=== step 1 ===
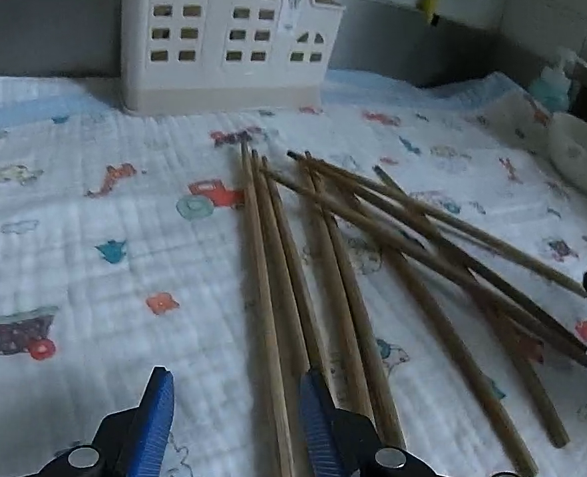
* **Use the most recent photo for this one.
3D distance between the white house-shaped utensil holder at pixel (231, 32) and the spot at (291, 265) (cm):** 20
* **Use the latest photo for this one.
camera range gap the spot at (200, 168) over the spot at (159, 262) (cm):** 7
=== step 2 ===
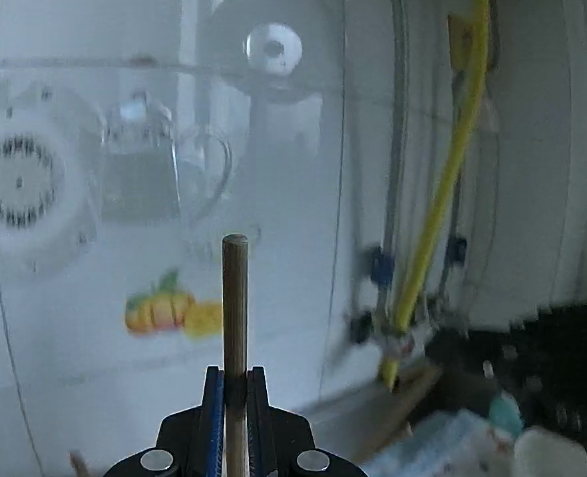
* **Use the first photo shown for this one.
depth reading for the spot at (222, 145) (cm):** 29
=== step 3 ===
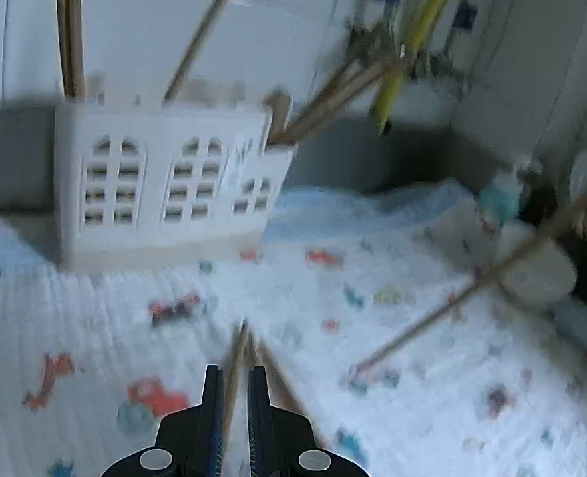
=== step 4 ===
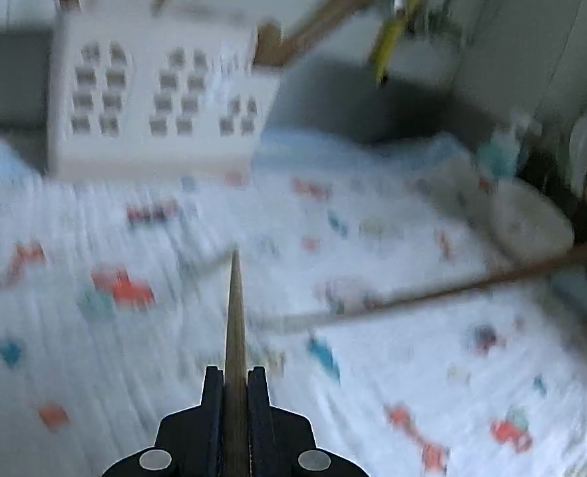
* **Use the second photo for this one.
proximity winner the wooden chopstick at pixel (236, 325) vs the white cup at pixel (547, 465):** wooden chopstick
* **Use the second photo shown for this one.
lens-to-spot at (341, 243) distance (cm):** 45
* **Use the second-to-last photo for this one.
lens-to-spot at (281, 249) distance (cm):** 40
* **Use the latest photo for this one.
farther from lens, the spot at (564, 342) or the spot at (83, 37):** spot at (564, 342)
